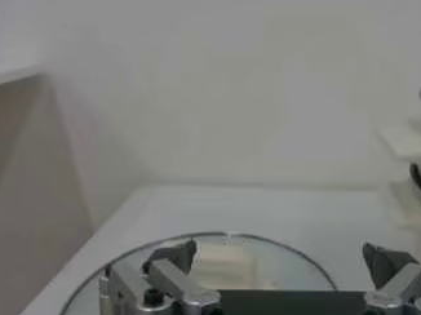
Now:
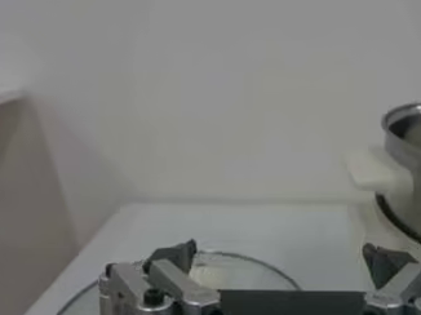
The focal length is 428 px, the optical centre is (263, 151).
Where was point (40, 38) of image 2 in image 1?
[58, 14]
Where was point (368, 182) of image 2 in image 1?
[409, 154]
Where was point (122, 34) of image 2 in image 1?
[141, 11]
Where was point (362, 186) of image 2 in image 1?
[402, 157]
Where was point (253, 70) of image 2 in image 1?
[275, 50]
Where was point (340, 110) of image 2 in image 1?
[363, 92]
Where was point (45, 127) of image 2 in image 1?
[61, 105]
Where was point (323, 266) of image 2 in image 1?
[345, 250]
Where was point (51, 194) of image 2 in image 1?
[65, 174]
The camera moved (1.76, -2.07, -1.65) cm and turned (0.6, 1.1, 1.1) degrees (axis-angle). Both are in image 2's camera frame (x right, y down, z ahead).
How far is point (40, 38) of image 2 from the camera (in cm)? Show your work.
Match in image 1: (58, 14)
Lens distortion: small
Without the rotation = (58, 14) rotated by (-0.6, -1.1, -1.1) degrees = (46, 22)
Parallax in y = 22 - 38 = -16 px
Pixels from centre = 22 - 151 = -129 px
Depth = (focal length · move down - pixels from centre · move ahead) / parallax = (428 · (-2.07) - (-129) · (-1.65)) / (-16) = (-885.96 - 212.85) / (-16) = -1098.81 / (-16) = 68.7 cm
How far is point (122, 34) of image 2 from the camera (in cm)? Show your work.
Match in image 1: (141, 11)
Lens distortion: small
Without the rotation = (141, 11) rotated by (-0.6, -1.1, -1.1) degrees = (130, 18)
Parallax in y = 18 - 34 = -16 px
Pixels from centre = 18 - 151 = -133 px
Depth = (focal length · move down - pixels from centre · move ahead) / parallax = (428 · (-2.07) - (-133) · (-1.65)) / (-16) = (-885.96 - 219.45) / (-16) = -1105.41 / (-16) = 69.1 cm
